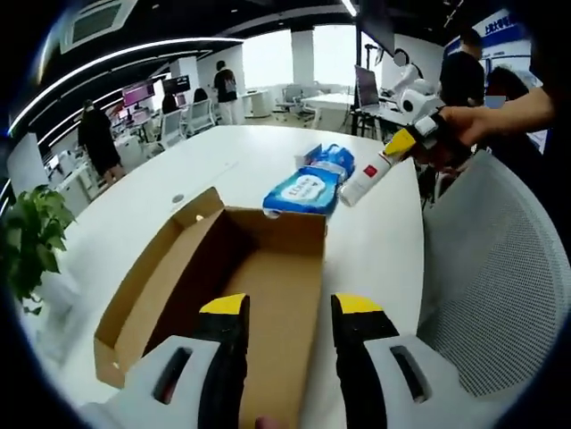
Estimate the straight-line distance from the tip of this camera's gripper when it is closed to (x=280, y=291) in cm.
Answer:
15.0

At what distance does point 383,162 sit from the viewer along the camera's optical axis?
0.23 meters

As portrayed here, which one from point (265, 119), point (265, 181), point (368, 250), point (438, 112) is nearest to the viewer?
point (438, 112)

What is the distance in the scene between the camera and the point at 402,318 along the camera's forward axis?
0.683 ft

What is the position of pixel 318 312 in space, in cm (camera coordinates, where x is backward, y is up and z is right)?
(-23.3, -13.6, 3.6)

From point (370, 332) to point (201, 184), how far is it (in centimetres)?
56.0

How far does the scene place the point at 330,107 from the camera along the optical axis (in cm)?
202.4

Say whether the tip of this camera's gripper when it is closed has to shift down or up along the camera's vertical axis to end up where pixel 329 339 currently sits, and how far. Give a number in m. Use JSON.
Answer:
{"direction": "down", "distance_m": 0.113}

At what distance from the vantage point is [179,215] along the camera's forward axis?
32.3cm

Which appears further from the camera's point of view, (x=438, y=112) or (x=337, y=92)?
(x=337, y=92)

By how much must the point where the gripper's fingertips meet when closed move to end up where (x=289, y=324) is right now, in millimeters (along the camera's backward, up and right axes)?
(-94, -97, -1)

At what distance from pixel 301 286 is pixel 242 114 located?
13.823 ft

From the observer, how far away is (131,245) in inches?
12.93

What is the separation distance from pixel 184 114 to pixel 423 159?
3306 millimetres

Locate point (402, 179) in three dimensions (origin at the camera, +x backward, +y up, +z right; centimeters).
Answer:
(-49.4, 10.3, 33.3)

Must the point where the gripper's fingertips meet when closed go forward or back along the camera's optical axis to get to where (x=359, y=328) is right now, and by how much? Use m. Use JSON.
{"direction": "back", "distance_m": 0.055}

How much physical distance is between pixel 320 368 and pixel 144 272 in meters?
0.32

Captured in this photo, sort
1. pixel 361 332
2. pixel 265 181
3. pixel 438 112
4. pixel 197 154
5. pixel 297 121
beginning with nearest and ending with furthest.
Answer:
1. pixel 361 332
2. pixel 438 112
3. pixel 265 181
4. pixel 197 154
5. pixel 297 121

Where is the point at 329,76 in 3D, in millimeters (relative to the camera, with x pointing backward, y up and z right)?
(-3819, 3471, 943)

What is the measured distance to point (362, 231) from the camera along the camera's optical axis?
34.6 centimetres

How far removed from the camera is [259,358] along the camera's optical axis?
7.15 inches

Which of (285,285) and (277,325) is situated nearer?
(277,325)

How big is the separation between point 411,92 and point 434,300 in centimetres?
35.5

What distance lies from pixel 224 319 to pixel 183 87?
421.1cm

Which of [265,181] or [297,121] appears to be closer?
[265,181]

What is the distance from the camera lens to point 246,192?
1.524 feet

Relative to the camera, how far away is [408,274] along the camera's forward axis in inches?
10.37
